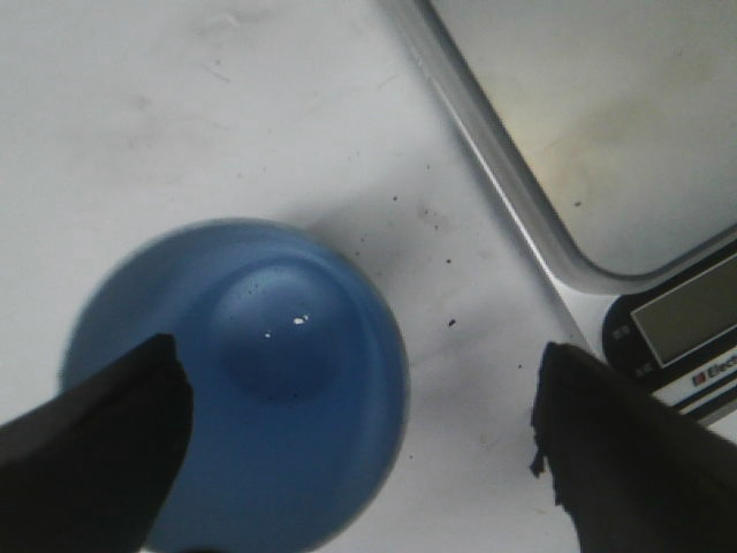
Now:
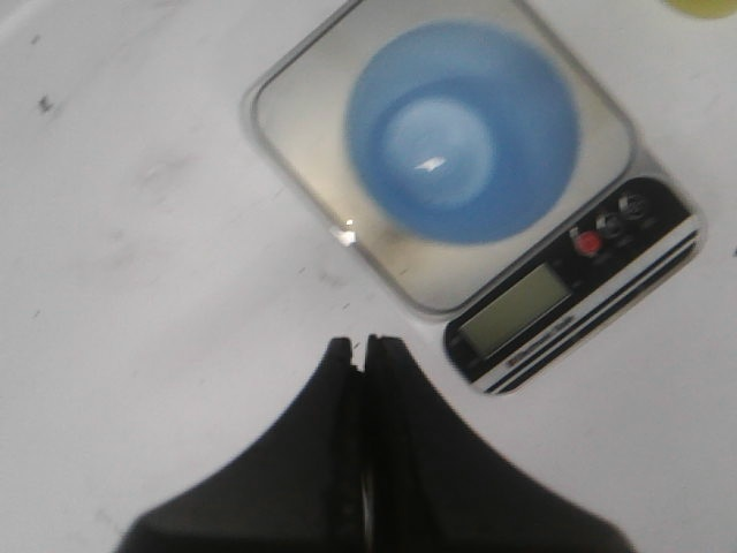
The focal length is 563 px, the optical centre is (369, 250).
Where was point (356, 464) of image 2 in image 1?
on the gripper
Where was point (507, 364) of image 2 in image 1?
[694, 379]
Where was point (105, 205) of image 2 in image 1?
[133, 57]
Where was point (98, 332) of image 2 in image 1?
[84, 236]
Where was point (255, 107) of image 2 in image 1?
out of view
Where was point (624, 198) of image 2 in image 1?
out of view
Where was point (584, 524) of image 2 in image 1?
on the gripper
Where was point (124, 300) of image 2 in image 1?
[133, 196]
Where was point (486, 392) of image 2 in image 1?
hidden
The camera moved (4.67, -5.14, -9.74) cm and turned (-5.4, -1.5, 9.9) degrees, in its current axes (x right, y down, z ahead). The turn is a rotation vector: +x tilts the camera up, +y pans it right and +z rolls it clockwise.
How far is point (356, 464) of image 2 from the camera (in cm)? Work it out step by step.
In image 1: it moves with the camera, so can't triangulate
Depth ≈ 8.1 cm
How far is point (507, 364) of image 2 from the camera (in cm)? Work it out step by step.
In image 1: (694, 379)
Lens distortion: small
Corrected for the turn = (694, 379) rotated by (5.4, 1.5, -9.9) degrees = (723, 267)
Shift in x = 723 - 507 = 216 px
Pixels from centre = 723 - 369 = 354 px
Depth = (focal length * move right - pixels from centre * move ahead) / shift = (563 * 4.67 - 354 * (-9.74)) / 216 = (2629.21 - (-3447.96)) / 216 = 6077.17 / 216 = 28.1 cm
